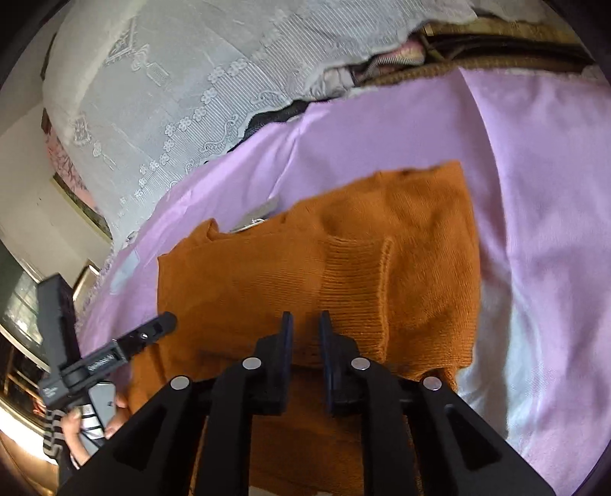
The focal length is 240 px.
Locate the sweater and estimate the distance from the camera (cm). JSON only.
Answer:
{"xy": [344, 267], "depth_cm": 12.2}

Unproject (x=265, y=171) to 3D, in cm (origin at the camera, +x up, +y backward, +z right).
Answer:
(12.5, -31.5, -6.1)

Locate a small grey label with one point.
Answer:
(260,217)

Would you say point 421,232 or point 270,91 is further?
point 270,91

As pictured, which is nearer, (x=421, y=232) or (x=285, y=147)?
(x=421, y=232)

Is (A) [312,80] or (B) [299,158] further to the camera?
(A) [312,80]

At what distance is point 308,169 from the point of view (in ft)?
0.830

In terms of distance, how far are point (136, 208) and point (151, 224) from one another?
296 millimetres

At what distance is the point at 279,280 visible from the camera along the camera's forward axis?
13.9 centimetres

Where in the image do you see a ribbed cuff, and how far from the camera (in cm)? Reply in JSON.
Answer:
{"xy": [358, 289], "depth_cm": 11.0}

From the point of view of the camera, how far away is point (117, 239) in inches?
31.56

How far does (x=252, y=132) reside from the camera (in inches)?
20.35

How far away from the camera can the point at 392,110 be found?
214 millimetres

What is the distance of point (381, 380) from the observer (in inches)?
2.71

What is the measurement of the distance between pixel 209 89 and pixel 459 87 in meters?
0.533

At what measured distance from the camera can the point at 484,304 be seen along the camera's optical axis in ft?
0.280

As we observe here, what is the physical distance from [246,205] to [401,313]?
252mm

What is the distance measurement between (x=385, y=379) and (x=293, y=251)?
3.88 inches

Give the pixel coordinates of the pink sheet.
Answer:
(534, 190)

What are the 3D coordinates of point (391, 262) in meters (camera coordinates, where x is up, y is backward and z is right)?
(-0.002, -0.109, 0.040)

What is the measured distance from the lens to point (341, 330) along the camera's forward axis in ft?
0.343
